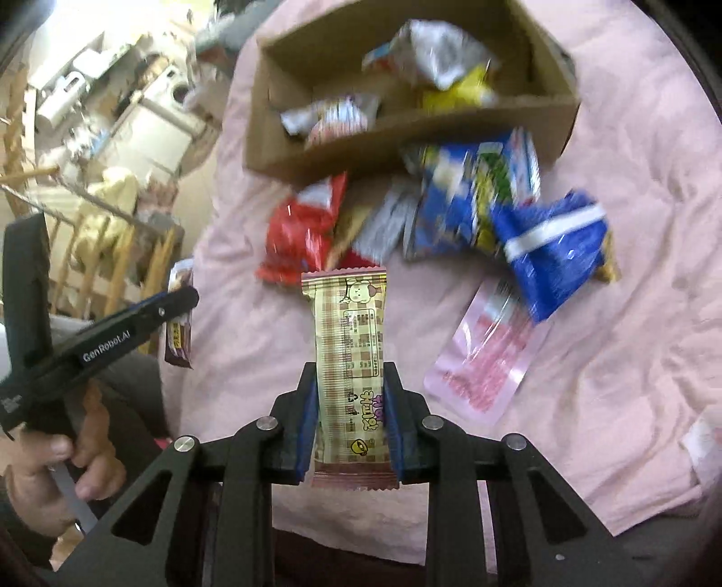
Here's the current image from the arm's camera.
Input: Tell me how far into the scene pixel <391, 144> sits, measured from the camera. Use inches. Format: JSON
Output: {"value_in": 7.3}
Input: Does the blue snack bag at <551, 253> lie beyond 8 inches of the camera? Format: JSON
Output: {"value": false}
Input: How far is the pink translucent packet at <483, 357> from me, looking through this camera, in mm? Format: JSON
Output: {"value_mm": 169}
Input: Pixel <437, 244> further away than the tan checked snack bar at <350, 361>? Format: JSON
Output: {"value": true}
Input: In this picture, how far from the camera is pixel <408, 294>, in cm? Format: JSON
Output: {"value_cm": 21.1}
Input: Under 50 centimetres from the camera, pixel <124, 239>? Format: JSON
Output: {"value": false}
